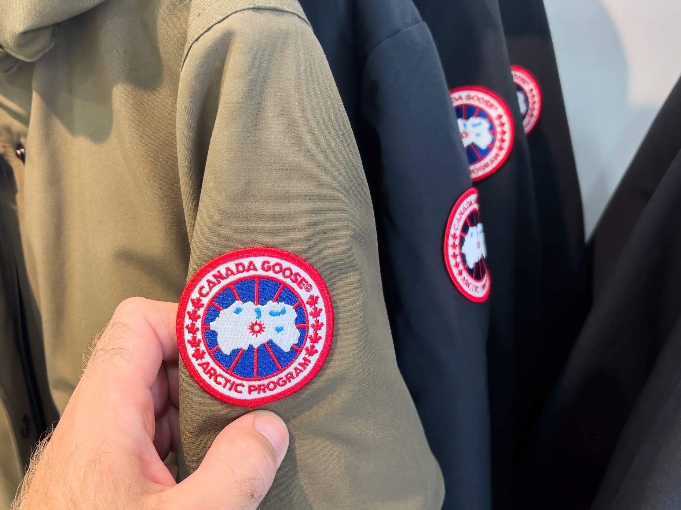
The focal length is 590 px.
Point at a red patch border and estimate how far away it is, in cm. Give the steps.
Pixel: (239, 256)
Edge pixels: (190, 374), (316, 271)
Size in pixels = √((316 − 190)² + (374 − 271)²) = 163 px
True size ≈ 7.5 cm
Depth = focal length × true size ÷ size in pixels = 590 × 7.5 ÷ 163 = 27.1 cm
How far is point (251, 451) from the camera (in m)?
0.267
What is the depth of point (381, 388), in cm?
28.7
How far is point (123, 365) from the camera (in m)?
0.311
